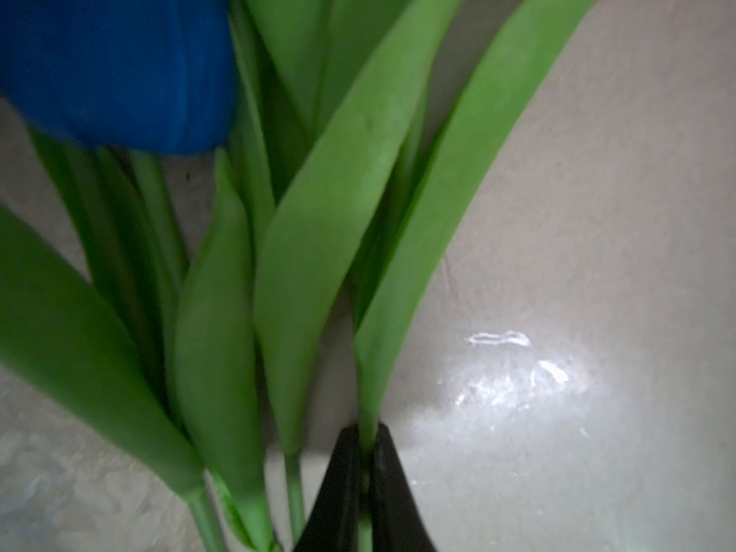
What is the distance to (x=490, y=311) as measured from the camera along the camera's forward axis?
0.088 m

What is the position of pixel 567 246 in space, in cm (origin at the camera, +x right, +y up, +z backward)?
(5.4, 0.8, -8.4)

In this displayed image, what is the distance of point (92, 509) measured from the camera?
10.5 centimetres

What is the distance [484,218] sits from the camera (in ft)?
0.268

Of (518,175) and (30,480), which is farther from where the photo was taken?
(30,480)

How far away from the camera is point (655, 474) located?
0.333 feet

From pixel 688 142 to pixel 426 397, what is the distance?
0.302ft

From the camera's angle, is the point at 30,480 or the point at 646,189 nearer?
the point at 646,189

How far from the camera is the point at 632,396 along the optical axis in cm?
9.5

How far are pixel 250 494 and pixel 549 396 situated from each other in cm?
9.3

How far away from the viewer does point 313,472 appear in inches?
3.96

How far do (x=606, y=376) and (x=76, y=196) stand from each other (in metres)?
0.144

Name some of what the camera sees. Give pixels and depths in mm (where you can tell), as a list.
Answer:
- blue tulip (107, 72)
- green tulip stem (367, 426): 87 mm

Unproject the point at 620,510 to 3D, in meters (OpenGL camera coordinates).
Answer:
(0.083, -0.072, -0.105)

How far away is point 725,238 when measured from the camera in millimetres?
83

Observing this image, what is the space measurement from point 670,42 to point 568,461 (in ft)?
0.361

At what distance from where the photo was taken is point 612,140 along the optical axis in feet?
0.253
